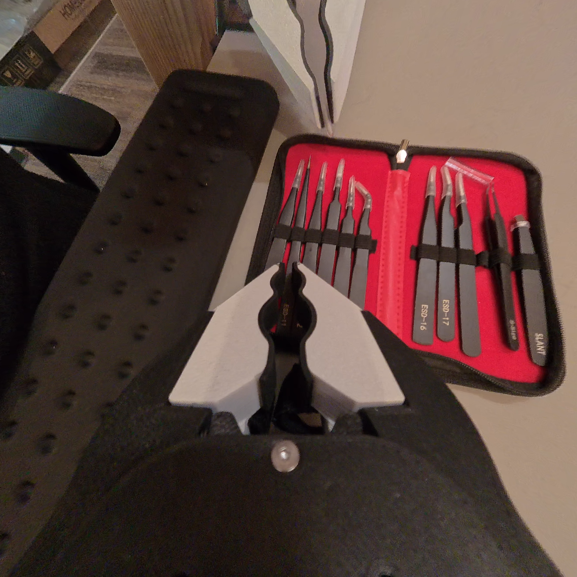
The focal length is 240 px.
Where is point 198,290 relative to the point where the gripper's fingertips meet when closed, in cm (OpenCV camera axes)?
(-5.8, 1.6, 0.2)

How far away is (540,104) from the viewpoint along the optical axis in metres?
0.197

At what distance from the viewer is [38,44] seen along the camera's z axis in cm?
127.8

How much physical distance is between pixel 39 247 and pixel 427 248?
0.824 feet

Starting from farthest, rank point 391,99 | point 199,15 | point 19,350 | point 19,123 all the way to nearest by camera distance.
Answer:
point 199,15
point 19,123
point 391,99
point 19,350

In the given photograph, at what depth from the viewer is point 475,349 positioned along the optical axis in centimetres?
13.9

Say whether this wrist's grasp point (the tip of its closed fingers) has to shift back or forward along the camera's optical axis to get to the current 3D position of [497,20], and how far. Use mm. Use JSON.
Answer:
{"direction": "forward", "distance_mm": 76}

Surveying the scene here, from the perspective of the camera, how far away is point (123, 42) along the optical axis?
148.2 centimetres

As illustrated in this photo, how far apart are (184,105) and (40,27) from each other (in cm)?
202.7

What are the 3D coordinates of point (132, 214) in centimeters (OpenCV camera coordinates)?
(-10.6, -5.0, 16.5)

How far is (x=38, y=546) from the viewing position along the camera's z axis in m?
0.041

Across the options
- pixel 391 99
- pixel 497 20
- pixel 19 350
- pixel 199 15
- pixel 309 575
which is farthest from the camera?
pixel 199 15

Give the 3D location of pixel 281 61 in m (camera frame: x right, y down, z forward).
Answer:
(-0.004, -0.129, 0.137)

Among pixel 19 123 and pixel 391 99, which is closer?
pixel 391 99

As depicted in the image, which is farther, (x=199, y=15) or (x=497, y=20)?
(x=199, y=15)

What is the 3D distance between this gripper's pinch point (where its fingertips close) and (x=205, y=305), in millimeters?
62

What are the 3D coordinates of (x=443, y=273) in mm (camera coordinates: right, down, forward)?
(98, -10, 153)

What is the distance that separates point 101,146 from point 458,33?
430mm

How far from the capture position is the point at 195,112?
190 mm

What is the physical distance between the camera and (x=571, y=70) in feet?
0.672

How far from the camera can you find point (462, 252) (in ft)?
0.506

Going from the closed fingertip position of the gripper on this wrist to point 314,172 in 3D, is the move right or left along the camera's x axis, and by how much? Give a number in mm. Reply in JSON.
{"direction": "right", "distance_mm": 19}

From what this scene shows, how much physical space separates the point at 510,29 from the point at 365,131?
0.593 feet

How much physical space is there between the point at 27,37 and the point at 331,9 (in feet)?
6.813

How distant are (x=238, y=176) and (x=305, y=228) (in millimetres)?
63

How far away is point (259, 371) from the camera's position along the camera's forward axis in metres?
0.071

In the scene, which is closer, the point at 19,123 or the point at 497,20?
the point at 497,20
